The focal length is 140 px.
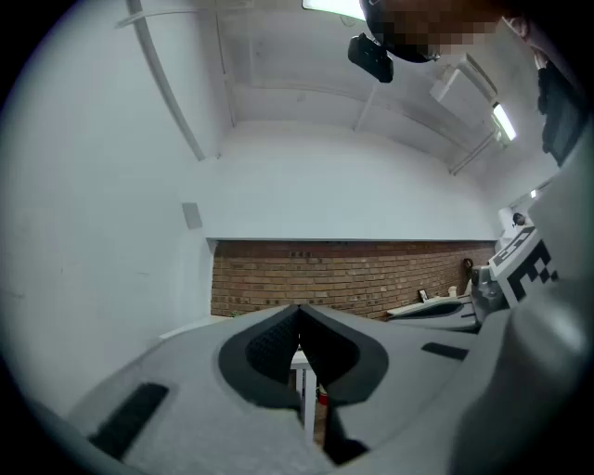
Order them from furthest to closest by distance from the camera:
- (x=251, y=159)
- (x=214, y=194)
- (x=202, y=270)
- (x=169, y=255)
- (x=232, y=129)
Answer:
(x=232, y=129), (x=251, y=159), (x=214, y=194), (x=202, y=270), (x=169, y=255)

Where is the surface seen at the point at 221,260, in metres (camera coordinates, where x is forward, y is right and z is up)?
(1.168, -0.692, -0.226)

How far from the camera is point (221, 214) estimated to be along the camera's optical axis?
1.131m

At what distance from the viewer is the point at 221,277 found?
3.663 ft

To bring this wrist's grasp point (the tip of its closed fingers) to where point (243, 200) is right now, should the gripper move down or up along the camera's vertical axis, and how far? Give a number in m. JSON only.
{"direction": "up", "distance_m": 0.364}

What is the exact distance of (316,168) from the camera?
1369 mm

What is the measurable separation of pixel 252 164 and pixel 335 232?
1075 millimetres

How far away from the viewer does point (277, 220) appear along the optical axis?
3.802ft

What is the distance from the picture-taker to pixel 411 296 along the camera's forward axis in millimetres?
1159

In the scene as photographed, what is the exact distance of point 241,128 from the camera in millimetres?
1548

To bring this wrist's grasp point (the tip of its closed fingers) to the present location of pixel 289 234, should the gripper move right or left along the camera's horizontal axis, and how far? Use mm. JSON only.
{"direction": "left", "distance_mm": 77}

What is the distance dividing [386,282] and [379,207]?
75.4 cm

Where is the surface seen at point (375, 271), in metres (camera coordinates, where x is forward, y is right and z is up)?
(1.231, 0.755, -0.350)

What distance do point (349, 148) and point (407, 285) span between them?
5.670ft

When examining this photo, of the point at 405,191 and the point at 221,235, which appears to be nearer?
the point at 221,235

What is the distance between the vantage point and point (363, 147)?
1579 mm

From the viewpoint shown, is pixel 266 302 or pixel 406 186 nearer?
pixel 266 302

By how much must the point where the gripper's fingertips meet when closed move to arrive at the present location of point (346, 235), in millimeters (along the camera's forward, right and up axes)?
(1053, 414, 55)

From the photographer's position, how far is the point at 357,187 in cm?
133.1

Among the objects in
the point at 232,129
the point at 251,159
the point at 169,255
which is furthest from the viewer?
the point at 232,129

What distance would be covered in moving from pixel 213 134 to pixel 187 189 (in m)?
0.712

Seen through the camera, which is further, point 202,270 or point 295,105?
point 295,105

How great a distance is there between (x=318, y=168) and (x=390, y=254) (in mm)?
1176

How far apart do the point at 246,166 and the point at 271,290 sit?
123.9cm

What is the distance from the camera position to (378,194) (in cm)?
133.1

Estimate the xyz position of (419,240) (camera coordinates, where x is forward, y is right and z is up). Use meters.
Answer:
(1.240, 1.338, -0.059)

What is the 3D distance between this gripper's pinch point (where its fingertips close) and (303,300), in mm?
1115
